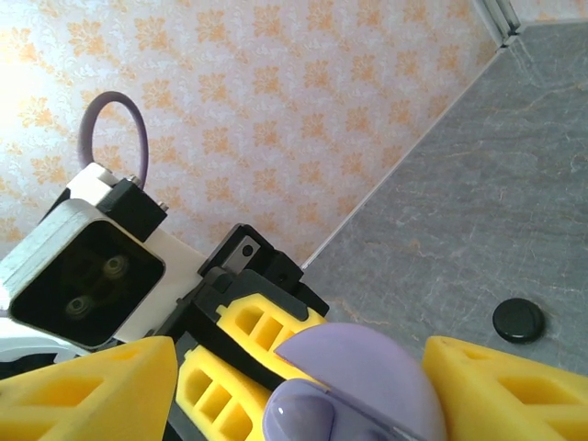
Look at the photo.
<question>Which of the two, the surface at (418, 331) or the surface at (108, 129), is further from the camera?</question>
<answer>The surface at (108, 129).</answer>
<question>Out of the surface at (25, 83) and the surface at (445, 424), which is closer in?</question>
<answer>The surface at (445, 424).</answer>
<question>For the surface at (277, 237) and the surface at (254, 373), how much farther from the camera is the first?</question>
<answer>65.4 cm.</answer>
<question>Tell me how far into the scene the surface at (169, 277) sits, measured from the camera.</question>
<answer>16.9 cm.</answer>
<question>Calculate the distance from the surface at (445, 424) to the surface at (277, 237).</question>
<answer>71.3 cm.</answer>
